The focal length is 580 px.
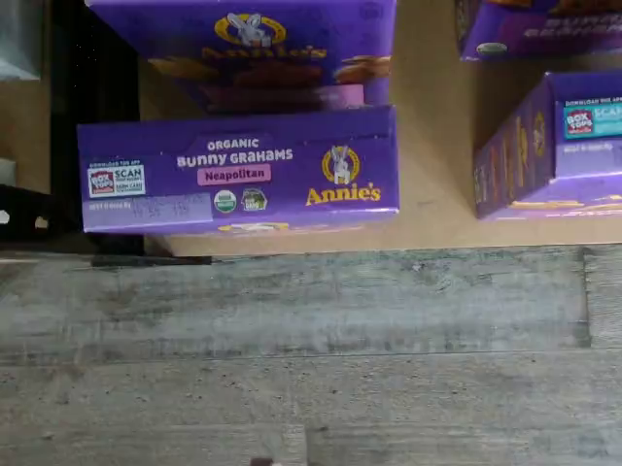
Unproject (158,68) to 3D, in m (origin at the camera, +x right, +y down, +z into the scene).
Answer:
(-0.093, -0.101, 0.340)

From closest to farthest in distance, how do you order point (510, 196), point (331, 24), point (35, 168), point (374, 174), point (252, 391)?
point (374, 174)
point (331, 24)
point (510, 196)
point (35, 168)
point (252, 391)

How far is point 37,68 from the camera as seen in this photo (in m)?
0.467

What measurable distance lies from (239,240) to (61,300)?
205 mm

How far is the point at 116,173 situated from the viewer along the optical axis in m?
0.252

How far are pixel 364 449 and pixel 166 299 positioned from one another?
0.718 feet

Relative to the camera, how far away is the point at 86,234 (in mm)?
391

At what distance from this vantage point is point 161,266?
53.4 centimetres

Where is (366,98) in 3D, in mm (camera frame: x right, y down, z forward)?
(31, -96, 387)

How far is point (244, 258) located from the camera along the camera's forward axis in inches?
20.67

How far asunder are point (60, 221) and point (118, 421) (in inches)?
9.50

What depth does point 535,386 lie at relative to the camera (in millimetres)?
489

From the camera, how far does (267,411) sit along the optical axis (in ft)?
1.685

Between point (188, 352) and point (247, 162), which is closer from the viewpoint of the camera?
point (247, 162)

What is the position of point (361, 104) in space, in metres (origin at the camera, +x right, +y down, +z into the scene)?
(0.028, -0.095, 0.400)

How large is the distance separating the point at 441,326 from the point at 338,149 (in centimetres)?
29.6

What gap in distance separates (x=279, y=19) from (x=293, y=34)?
1.6cm

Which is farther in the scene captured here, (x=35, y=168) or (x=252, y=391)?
(x=252, y=391)

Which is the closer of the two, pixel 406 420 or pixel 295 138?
pixel 295 138

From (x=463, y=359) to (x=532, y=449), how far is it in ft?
0.294

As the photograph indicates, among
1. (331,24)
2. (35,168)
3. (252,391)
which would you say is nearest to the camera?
(331,24)

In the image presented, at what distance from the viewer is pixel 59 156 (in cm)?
40.7

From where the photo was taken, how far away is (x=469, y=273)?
1.643 feet
